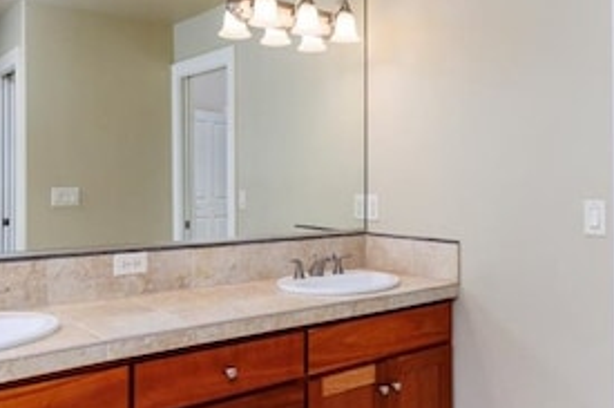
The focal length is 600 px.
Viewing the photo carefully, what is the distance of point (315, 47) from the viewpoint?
2.80 metres

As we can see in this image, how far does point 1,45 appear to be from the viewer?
6.92ft

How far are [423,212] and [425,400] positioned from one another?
2.57 ft

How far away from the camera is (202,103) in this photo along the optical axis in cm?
256

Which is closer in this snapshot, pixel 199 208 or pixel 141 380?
pixel 141 380

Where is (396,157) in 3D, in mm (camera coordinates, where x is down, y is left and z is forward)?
(-220, -424, 2734)

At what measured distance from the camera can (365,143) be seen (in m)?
2.90

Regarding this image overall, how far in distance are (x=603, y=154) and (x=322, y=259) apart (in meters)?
1.22

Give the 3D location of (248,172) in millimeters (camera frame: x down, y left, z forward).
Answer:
(-145, 248, 2726)

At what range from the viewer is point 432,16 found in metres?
2.54

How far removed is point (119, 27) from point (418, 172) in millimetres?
1367

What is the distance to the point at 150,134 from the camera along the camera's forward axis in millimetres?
2419

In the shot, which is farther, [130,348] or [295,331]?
[295,331]

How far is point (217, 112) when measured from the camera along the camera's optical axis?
2626 mm

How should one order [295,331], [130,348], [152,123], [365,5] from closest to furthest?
[130,348] < [295,331] < [152,123] < [365,5]

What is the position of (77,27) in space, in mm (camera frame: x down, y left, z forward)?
(-657, 838, 2272)

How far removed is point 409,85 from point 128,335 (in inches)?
64.0

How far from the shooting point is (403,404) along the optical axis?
2310 mm

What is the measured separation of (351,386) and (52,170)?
130 cm

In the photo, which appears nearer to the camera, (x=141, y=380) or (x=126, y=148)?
(x=141, y=380)

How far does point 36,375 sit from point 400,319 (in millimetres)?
1262

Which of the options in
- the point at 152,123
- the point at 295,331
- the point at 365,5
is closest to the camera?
the point at 295,331

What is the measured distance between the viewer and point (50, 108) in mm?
2209
